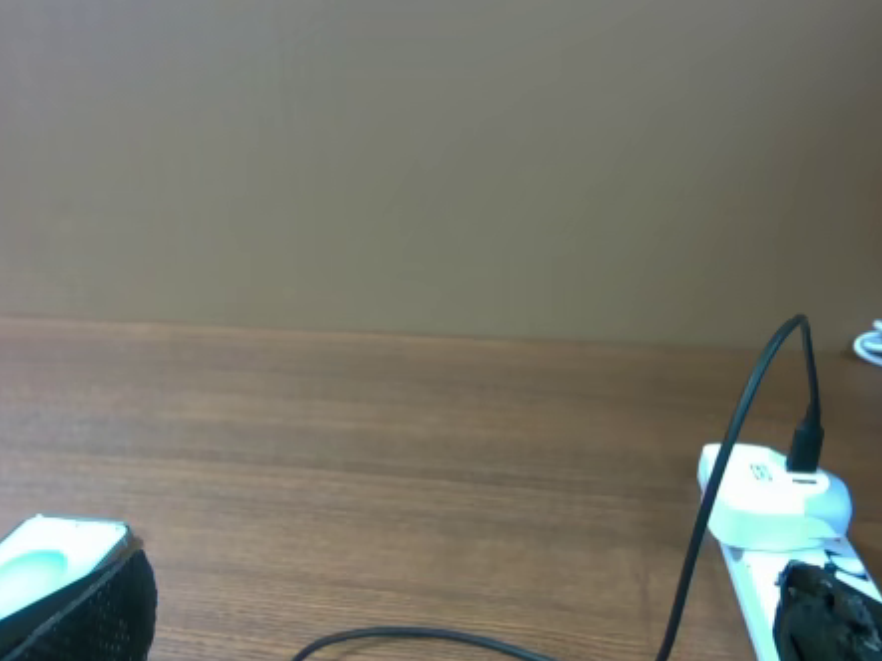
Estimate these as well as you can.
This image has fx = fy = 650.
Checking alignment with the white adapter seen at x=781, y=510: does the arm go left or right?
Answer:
Right
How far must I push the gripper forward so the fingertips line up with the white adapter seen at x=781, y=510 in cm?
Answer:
19.1 centimetres
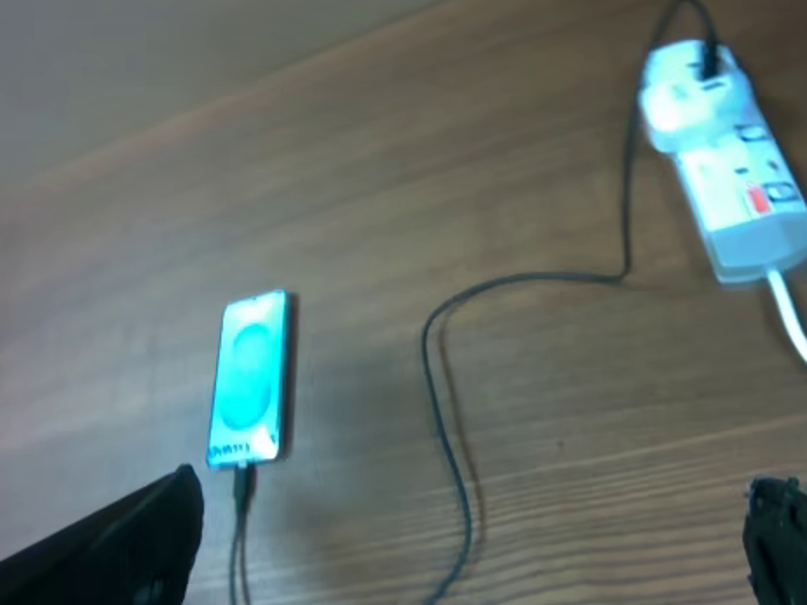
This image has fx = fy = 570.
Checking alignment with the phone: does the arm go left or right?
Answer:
Left
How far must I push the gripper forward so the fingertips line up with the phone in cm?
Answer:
32.5 centimetres
